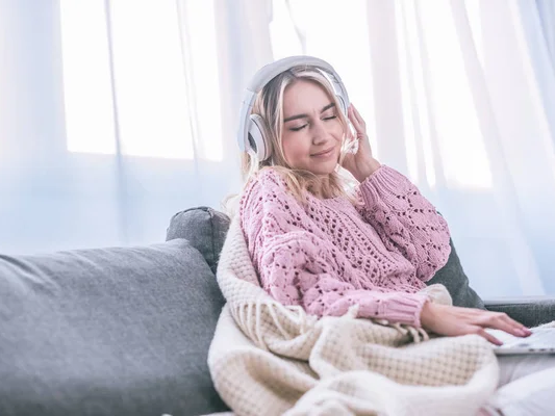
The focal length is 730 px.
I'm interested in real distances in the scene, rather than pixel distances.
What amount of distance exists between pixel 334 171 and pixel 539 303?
1.73 ft

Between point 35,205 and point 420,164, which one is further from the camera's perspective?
point 420,164

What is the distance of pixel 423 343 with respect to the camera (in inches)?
43.0

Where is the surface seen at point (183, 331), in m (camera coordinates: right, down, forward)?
(-0.14, 0.19, 1.12)

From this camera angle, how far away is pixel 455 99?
245cm

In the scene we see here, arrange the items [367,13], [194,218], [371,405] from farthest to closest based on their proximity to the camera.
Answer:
[367,13], [194,218], [371,405]

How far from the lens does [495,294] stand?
245cm

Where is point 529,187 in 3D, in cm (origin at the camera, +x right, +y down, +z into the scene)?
(90, -7, 260)

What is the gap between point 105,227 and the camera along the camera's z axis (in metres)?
1.62

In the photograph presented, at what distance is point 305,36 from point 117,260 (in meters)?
1.21

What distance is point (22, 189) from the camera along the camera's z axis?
4.91 feet

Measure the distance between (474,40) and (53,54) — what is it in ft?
5.19

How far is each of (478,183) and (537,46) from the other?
2.03 feet

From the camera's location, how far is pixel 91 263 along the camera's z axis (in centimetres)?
112

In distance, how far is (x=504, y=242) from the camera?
2438 millimetres

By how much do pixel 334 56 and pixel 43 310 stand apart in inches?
58.6

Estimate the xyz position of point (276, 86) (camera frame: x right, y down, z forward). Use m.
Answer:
(0.00, -0.25, 1.47)

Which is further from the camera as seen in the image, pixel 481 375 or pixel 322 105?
pixel 322 105

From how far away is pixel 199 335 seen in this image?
1.14m

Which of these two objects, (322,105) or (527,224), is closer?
(322,105)

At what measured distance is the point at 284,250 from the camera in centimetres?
116

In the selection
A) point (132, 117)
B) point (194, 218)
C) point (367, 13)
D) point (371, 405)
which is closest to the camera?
point (371, 405)

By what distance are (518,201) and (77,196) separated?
152 centimetres
